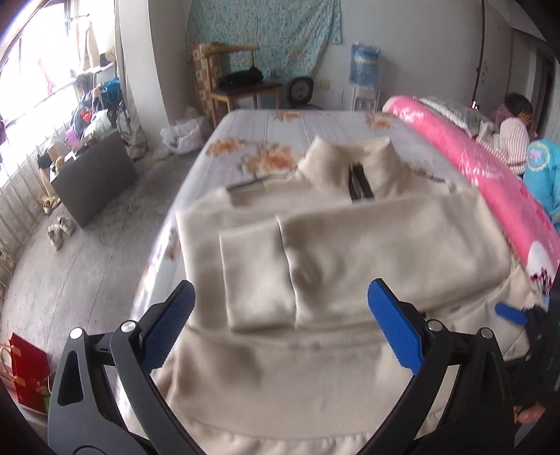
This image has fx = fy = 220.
Quick one: the surface at (414, 114) or the surface at (160, 114), which is farther out from the camera?
Answer:
surface at (160, 114)
At what distance from the camera does the bed near (244, 122) appear (centimetres)?
Answer:
53.3
is the surface at (286, 105) further away than 90 centimeters from cam
Reply YES or NO.
Answer:
YES
Estimate the camera's range to the surface at (302, 107). Give it in centimetres.
Answer:
156.9
